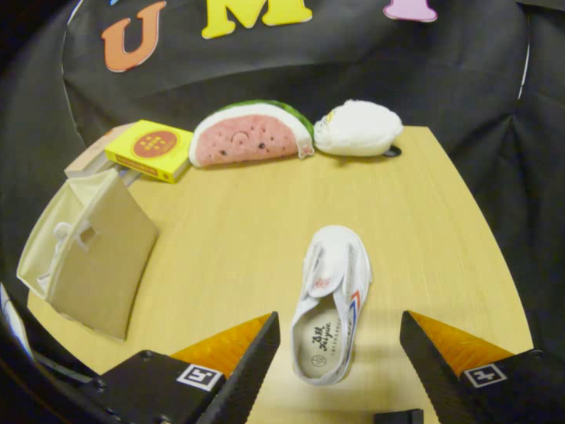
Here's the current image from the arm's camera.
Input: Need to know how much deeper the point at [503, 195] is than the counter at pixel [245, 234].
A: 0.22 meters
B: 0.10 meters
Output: A: 0.22 meters
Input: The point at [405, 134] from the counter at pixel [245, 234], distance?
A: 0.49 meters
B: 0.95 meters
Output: A: 0.49 meters
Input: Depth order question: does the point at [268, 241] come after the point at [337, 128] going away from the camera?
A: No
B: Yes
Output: A: No
